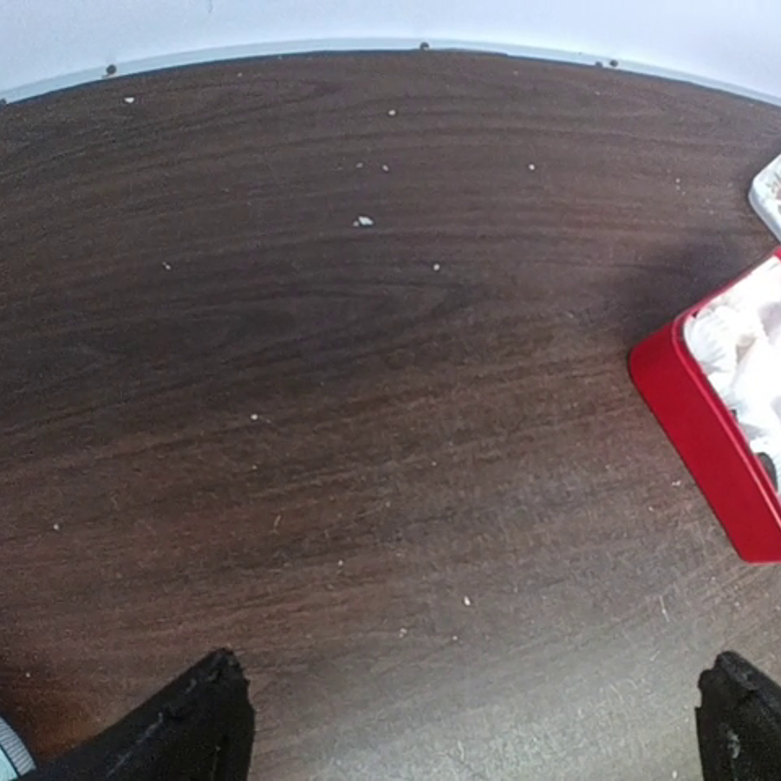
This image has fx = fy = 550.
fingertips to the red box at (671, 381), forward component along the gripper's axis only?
23.7 centimetres
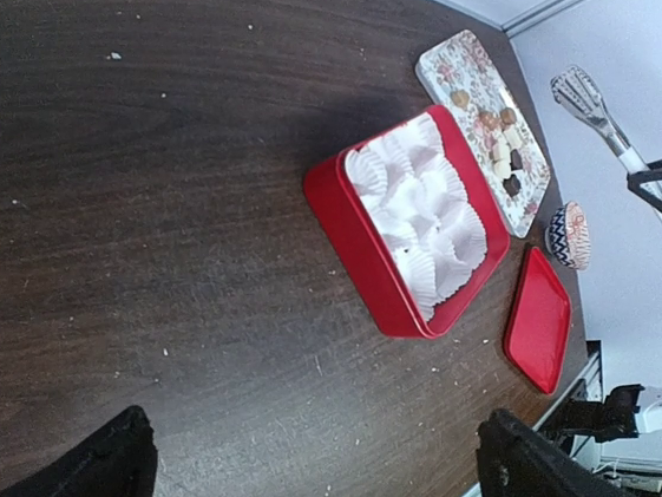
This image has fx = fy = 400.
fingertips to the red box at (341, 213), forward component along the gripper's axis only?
24.0 centimetres
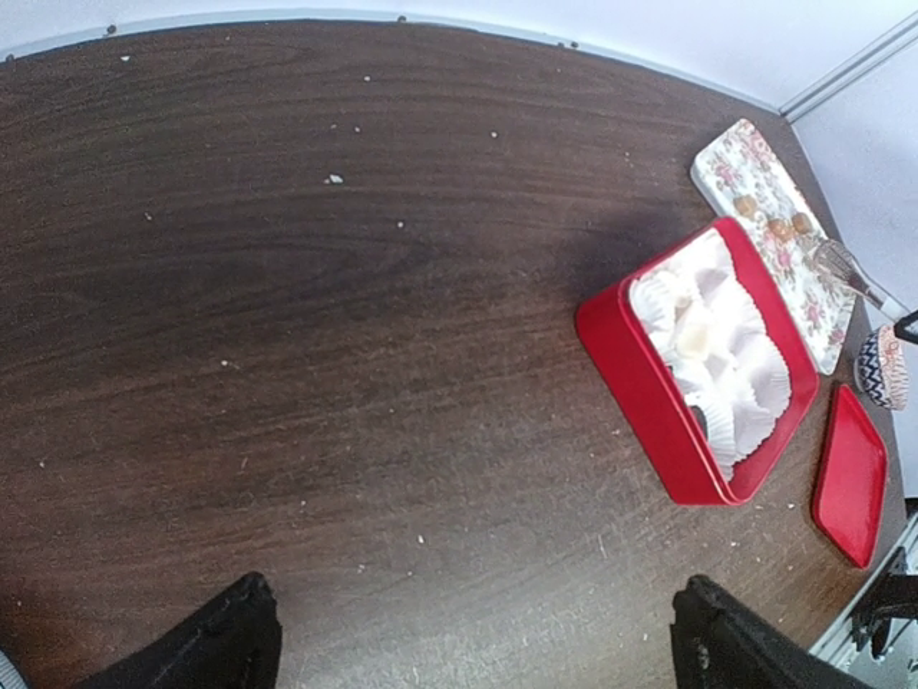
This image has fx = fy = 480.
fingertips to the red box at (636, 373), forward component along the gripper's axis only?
21.7 centimetres
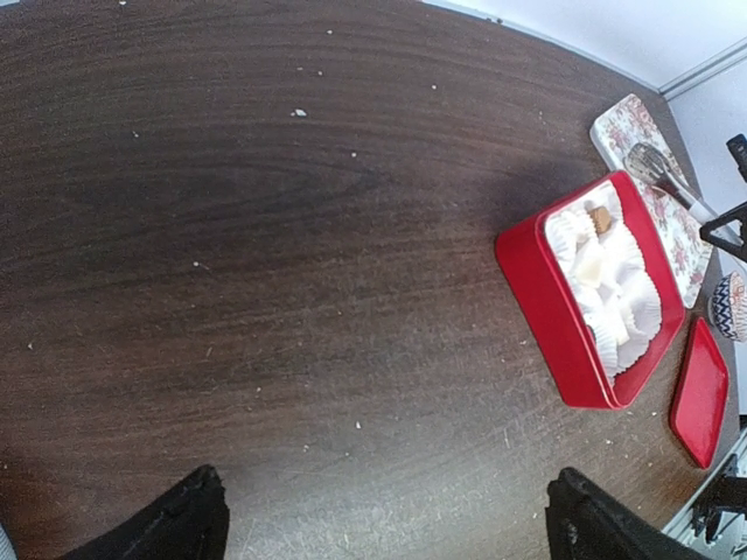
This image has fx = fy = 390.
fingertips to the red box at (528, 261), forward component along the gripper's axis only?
21.8 centimetres
